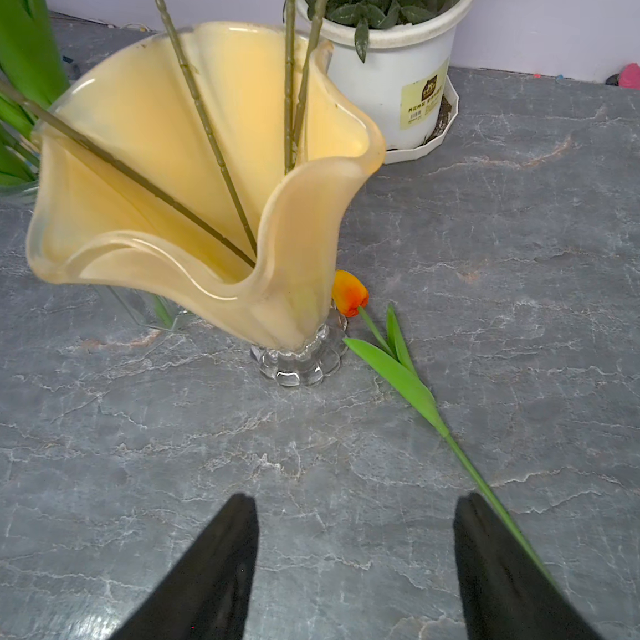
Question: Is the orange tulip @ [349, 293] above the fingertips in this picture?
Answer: Yes.

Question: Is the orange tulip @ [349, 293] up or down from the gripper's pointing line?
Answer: Down.

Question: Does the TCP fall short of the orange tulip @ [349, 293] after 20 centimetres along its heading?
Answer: Yes.

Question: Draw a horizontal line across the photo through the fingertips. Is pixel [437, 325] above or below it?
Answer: Above.

